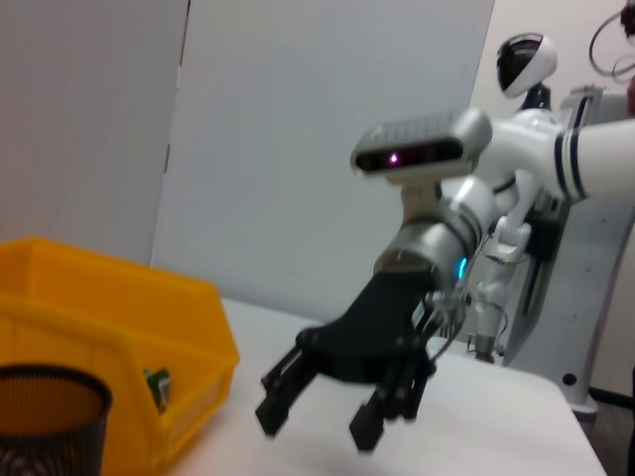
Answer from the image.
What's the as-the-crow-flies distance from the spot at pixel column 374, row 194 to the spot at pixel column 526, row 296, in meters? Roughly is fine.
Around 1.46 m
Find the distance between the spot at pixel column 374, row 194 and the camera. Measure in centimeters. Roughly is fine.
Around 84 cm
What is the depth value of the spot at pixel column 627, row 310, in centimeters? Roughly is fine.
Around 255 cm
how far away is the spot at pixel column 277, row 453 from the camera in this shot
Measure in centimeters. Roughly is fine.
Around 53 cm
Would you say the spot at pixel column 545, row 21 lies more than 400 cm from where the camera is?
No
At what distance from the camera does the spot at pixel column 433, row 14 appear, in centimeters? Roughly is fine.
Around 79 cm
